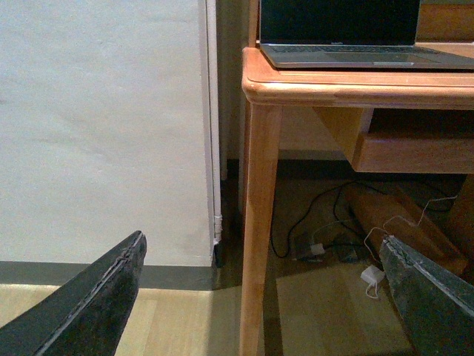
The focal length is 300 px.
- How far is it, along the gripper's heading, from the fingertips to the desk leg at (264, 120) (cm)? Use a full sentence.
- For the fingertips to be even with the desk leg at (264, 120), the arm must advance 26.7 centimetres.
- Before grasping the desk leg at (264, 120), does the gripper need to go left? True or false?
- False
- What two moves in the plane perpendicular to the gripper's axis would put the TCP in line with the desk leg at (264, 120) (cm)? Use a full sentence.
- The alignment correction needed for the desk leg at (264, 120) in the gripper frame is 2.4 centimetres to the right and 4.4 centimetres down.
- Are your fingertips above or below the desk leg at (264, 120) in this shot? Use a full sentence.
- The fingertips appear below the desk leg at (264, 120) in the shot.
